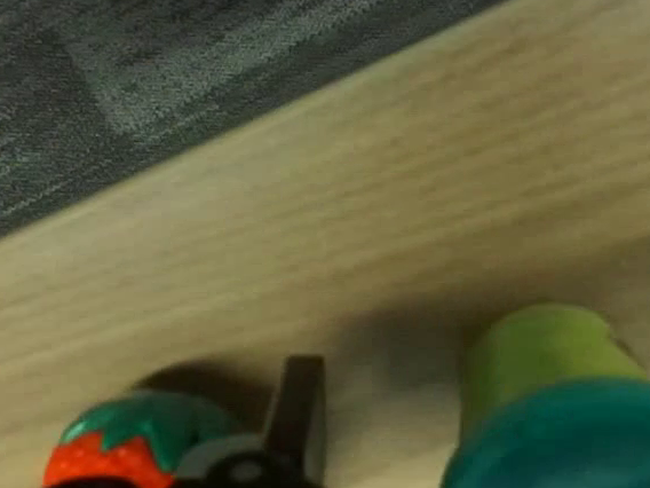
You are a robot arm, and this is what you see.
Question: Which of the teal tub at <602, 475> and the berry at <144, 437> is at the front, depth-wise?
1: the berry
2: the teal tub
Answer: 2

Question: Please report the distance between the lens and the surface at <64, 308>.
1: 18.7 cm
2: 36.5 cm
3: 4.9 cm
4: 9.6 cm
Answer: 1

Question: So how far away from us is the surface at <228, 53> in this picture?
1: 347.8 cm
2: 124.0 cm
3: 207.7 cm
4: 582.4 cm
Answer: 2

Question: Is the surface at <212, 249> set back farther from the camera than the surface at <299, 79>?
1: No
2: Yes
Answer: 1

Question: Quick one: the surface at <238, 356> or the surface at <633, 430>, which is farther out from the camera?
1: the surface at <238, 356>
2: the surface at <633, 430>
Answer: 1

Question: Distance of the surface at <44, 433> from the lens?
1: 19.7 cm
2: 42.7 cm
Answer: 1

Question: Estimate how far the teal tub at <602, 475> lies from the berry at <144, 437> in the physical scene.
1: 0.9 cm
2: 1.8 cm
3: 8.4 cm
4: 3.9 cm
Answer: 3

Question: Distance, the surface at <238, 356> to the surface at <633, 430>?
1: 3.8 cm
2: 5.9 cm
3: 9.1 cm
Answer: 3

